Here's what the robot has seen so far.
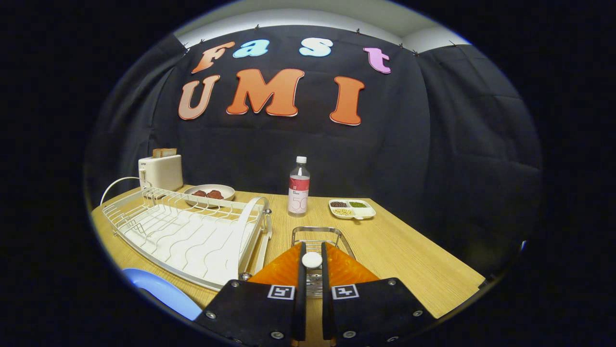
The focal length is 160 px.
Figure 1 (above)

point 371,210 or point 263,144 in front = point 371,210
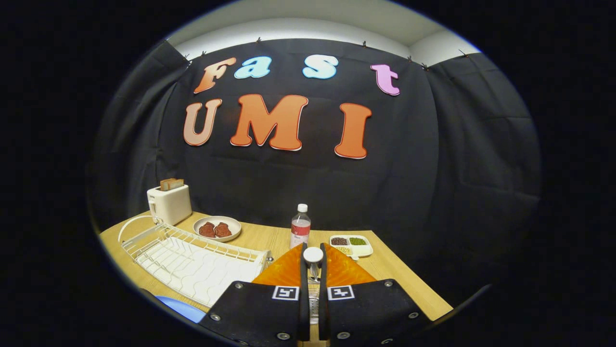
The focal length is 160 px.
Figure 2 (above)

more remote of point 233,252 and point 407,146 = point 407,146
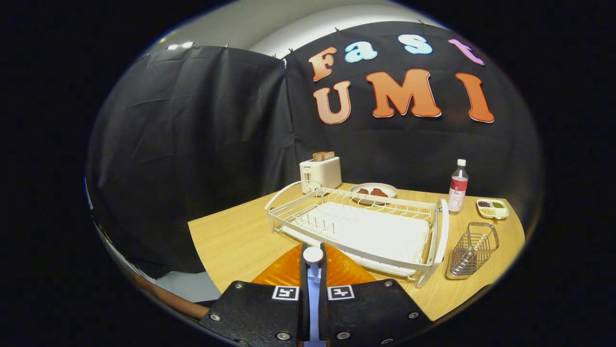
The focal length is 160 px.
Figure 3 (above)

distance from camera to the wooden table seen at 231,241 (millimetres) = 383
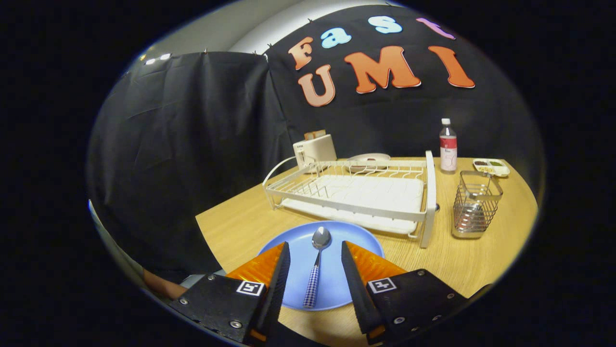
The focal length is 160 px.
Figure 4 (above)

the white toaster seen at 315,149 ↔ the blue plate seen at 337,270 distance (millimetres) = 544
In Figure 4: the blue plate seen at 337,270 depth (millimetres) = 193
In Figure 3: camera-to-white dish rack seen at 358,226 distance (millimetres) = 384
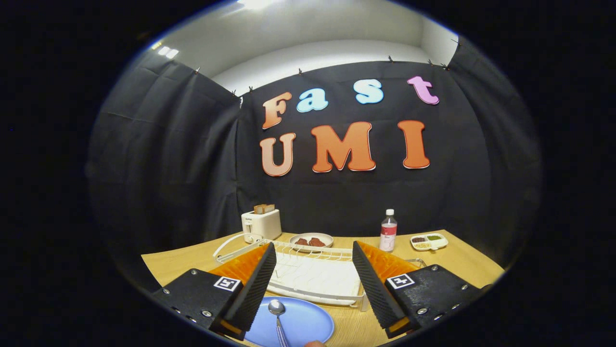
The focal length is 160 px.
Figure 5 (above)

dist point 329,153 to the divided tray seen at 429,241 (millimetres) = 670
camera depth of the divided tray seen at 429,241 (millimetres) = 431
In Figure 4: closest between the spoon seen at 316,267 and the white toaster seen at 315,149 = spoon
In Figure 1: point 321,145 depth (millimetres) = 651
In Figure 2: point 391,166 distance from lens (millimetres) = 657
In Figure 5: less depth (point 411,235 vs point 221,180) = point 411,235
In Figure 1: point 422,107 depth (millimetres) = 617
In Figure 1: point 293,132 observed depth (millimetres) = 630
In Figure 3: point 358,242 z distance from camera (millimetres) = 319
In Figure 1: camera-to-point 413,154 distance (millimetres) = 682
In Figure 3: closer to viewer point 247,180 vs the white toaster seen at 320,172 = white toaster seen at 320,172
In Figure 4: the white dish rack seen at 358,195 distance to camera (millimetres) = 394
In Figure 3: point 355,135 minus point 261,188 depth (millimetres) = -221
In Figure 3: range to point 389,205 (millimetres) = 483
